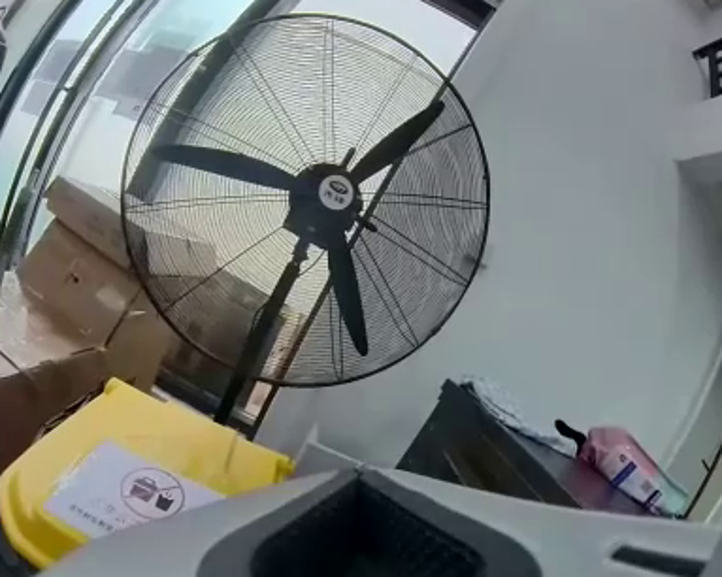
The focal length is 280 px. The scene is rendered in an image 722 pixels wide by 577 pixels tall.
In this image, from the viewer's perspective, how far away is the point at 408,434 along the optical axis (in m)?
0.915

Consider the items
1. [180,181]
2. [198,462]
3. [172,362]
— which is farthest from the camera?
[172,362]

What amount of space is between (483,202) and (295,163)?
44.0cm

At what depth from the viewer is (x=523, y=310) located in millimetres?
938

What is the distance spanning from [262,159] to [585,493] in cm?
74.7

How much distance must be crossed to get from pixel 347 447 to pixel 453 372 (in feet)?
1.511

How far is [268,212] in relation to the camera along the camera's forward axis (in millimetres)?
545

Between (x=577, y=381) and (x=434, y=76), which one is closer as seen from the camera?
(x=434, y=76)

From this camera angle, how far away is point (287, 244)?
0.585 metres

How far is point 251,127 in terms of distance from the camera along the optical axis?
1.606 feet

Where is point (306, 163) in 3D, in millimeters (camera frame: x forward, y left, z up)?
(538, 104, 246)

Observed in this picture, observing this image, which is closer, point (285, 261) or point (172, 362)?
point (285, 261)

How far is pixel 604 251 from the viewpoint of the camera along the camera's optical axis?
0.958 metres

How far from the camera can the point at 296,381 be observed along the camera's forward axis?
575 millimetres

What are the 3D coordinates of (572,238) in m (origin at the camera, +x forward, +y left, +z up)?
(0.944, -0.791, 0.212)

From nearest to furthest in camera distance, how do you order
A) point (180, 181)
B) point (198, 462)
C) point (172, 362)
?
point (198, 462)
point (180, 181)
point (172, 362)

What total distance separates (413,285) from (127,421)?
634 mm

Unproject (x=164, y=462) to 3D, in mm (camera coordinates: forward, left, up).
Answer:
(320, 294, -248)

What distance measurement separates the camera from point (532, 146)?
91.8 centimetres

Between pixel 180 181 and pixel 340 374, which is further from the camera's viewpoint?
pixel 340 374

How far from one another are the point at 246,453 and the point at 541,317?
103.6 centimetres

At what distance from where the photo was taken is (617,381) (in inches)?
39.15

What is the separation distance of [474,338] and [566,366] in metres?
0.452
